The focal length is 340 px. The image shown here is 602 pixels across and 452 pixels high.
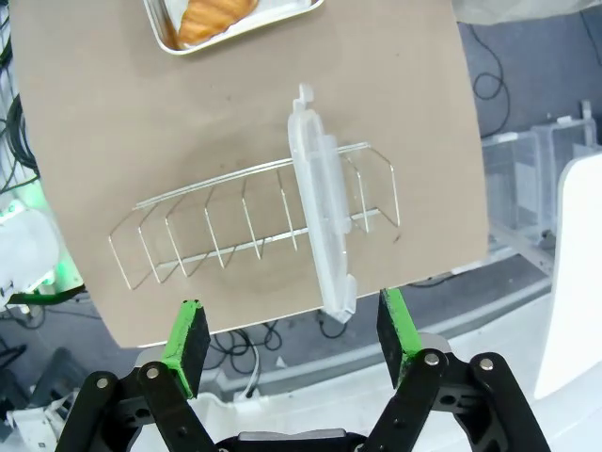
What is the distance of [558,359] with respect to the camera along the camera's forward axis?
0.584 meters

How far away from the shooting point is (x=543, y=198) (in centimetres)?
128.4

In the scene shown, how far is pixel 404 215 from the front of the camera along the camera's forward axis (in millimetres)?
438

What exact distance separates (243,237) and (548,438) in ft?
4.364

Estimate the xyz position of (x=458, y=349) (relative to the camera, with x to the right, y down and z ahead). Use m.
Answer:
(0.768, 0.567, 1.483)

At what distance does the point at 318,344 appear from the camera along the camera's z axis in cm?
159.4

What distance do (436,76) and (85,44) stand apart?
0.453m

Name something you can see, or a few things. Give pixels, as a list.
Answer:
- wire rack (217, 240)
- clear lid (319, 212)

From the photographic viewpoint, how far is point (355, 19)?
1.146 ft

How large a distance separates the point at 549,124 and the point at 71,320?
97.83 inches

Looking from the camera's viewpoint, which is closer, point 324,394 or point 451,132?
point 451,132

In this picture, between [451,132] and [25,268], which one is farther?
[25,268]

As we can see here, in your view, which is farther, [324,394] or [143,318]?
[324,394]

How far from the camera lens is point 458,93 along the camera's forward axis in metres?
0.387

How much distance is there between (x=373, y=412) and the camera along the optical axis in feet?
4.270

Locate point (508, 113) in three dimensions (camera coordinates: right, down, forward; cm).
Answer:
(91.0, -52.6, 124.7)

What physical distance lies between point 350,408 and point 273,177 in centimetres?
129.5

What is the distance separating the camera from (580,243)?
1.577ft
